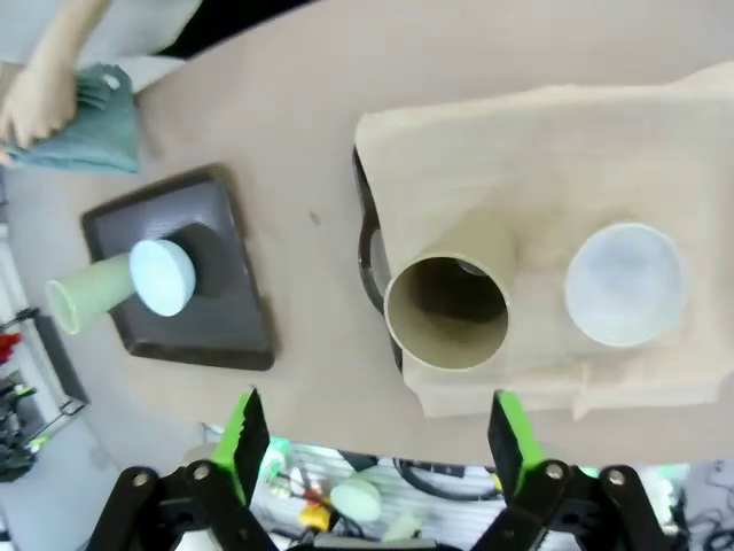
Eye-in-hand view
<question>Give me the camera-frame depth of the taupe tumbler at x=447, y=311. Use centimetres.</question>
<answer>34.8 centimetres</answer>
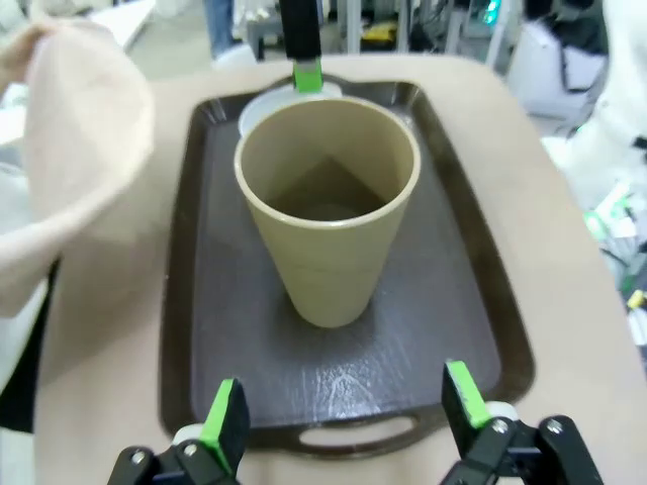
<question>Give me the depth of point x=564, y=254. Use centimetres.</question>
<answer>32.4 centimetres</answer>
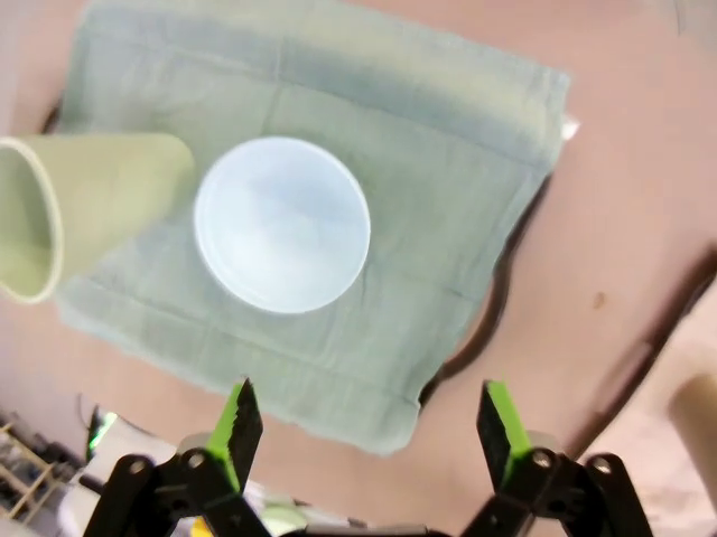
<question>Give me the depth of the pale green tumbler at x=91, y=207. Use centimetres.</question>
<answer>16.9 centimetres</answer>
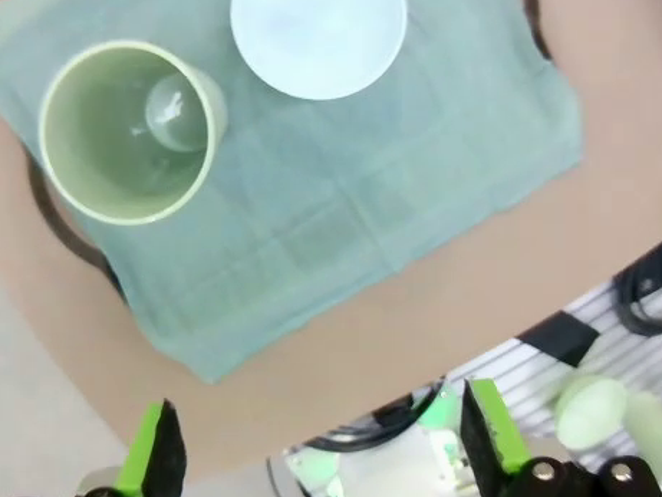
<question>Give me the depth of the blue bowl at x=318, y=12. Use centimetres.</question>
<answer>31.3 centimetres</answer>
